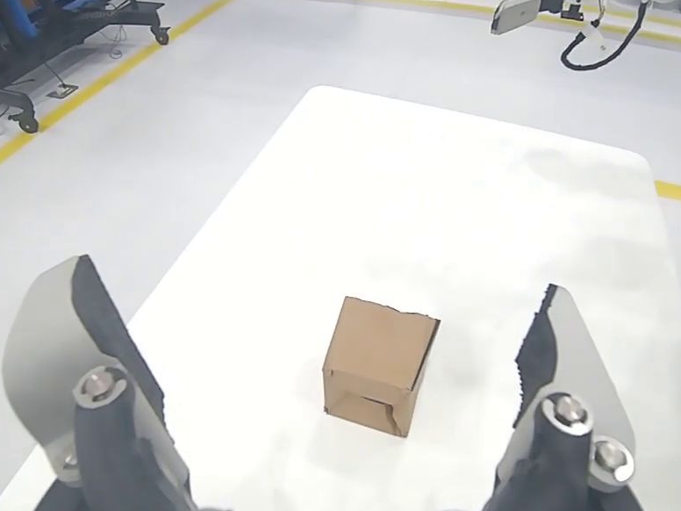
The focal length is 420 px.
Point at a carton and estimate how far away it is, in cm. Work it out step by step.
Location: (379, 365)
Edges: (327, 352), (420, 378)
Size in pixels = √((420 - 327)² + (378 - 352)²) = 97 px
Real size ≈ 7.5 cm
Depth = focal length · real size / size in pixels = 420 · 7.5 / 97 = 32.5 cm
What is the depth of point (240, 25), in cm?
256.9
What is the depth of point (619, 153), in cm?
69.0
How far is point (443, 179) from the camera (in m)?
0.623
